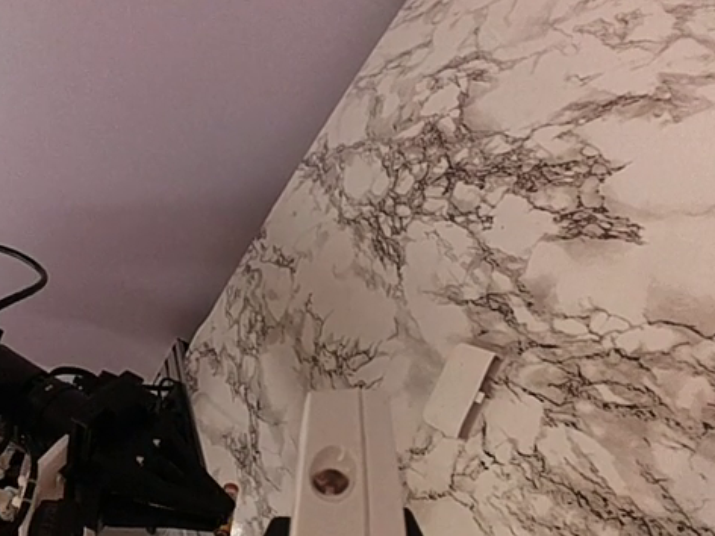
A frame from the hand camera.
Which object has the greater depth, point x=153, y=488 or point x=329, y=193?
Point x=329, y=193 sits farther back.

Does the gap between the lens and point x=327, y=341 exceed 20 centimeters? Yes or no?
Yes

How distant is point x=153, y=488 from point x=329, y=193? No need to be exact.
Straight line: 41 centimeters.

I want to know how far point x=411, y=106 is from the camera. No need to be exact.
Depth: 54 centimeters.

need distance point x=650, y=332 to point x=56, y=76
No need to be exact.
Estimated: 74 centimeters.

